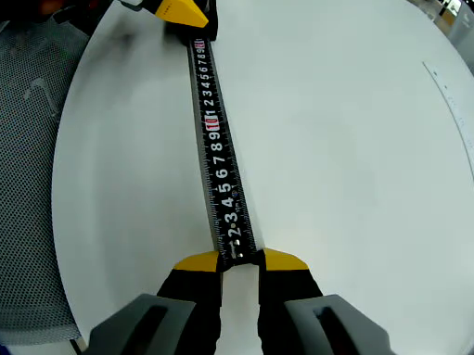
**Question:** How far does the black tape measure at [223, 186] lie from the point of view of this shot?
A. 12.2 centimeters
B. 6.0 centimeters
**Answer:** A

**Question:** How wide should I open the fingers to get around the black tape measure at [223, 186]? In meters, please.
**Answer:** 0.023 meters.

